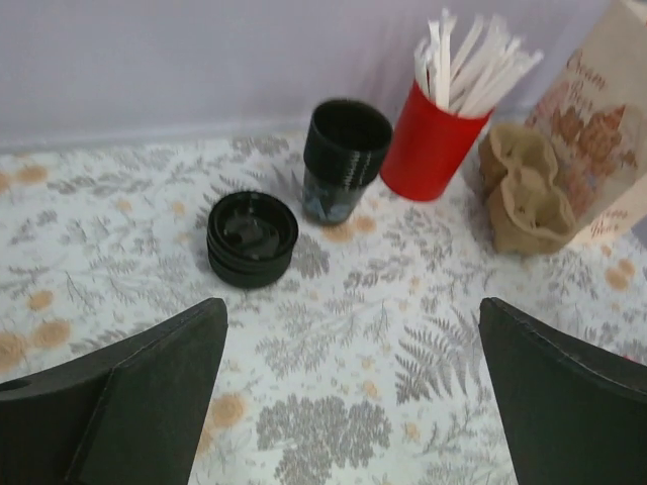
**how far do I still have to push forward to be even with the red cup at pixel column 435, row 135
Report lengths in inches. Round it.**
Around 14 in forward.

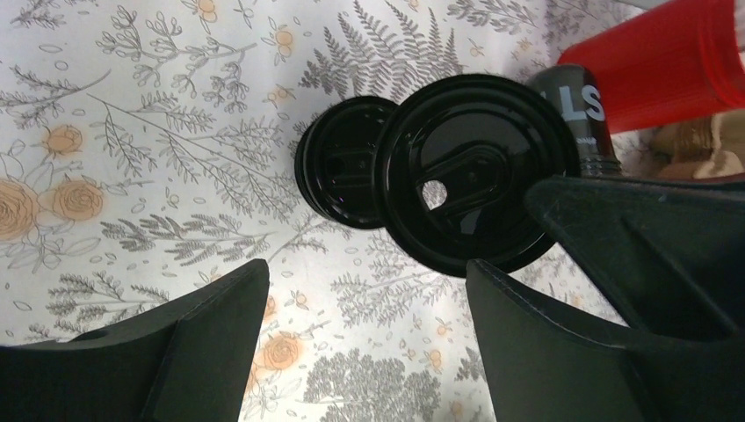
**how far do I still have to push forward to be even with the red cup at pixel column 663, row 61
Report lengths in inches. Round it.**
Around 8 in forward.

